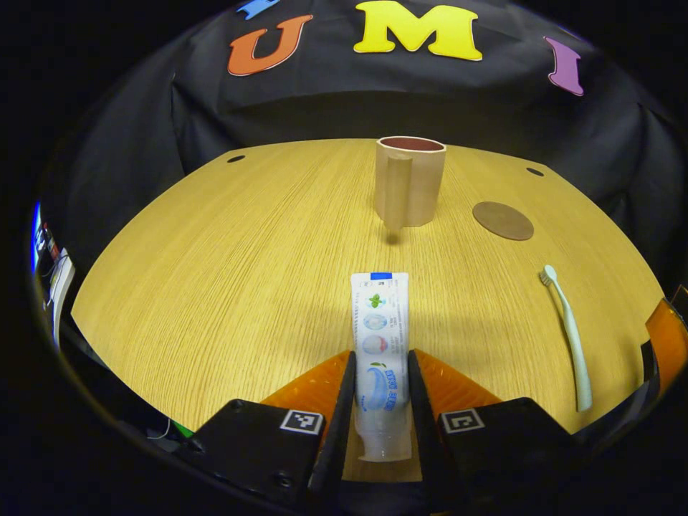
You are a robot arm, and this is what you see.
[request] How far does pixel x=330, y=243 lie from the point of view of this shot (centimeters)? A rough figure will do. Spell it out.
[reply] twenty-five centimetres
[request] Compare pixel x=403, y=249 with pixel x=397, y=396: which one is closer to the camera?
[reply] pixel x=397, y=396
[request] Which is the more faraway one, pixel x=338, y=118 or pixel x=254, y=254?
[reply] pixel x=338, y=118
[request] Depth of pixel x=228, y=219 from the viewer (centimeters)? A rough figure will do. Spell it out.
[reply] thirty-two centimetres
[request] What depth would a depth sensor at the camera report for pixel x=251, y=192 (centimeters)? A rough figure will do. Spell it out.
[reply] thirty-eight centimetres
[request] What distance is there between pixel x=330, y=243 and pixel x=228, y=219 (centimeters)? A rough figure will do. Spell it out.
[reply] eighteen centimetres
